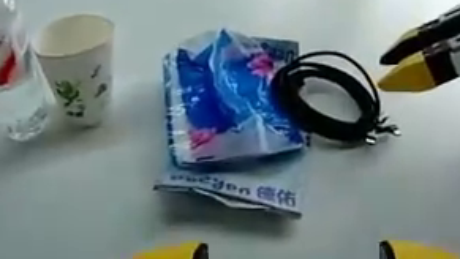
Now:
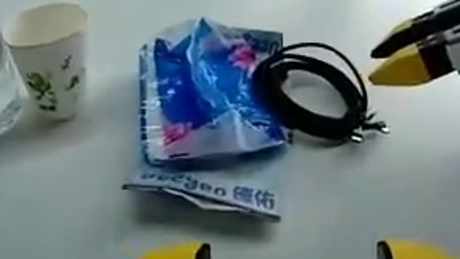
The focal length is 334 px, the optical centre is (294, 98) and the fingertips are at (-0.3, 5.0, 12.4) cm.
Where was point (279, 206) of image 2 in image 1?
[299, 204]
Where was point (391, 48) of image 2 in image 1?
[399, 55]
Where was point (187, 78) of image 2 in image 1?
[209, 85]
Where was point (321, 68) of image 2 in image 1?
[336, 75]
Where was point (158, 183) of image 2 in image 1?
[188, 184]
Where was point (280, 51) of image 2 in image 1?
[296, 59]
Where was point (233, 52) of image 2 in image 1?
[251, 61]
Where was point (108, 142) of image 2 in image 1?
[135, 147]
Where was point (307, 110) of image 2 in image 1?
[324, 115]
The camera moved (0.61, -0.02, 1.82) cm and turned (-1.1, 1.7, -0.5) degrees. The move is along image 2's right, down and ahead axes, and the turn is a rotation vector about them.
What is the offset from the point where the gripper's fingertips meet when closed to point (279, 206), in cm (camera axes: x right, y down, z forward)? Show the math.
In image 1: (299, 204)
Lens distortion: small
Corrected for the turn = (299, 204) rotated by (1.1, -1.7, 0.5) degrees = (288, 197)
Shift in x = 288 - 279 = 9 px, too small to triangulate
Depth by eye: about 21.0 cm
Right of the camera: about -1.0 cm
Down from the camera: about 7.0 cm
Offset = (right, down, depth) - fingertips = (-1.0, 7.0, 21.0) - (-0.3, 5.0, 12.4) = (-0.7, 2.0, 8.6) cm
Between the fingers? no
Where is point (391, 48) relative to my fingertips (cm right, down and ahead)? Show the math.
In image 1: (399, 55)
Lens distortion: small
Corrected for the turn = (399, 55) rotated by (1.1, -1.7, 0.5) degrees = (389, 50)
Shift in x = 389 - 391 = -2 px, too small to triangulate
Depth by eye: about 28.4 cm
Right of the camera: about 8.5 cm
Down from the camera: about -4.4 cm
Offset = (right, down, depth) - fingertips = (8.5, -4.4, 28.4) - (-0.3, 5.0, 12.4) = (8.8, -9.4, 16.0) cm
Between the fingers? no
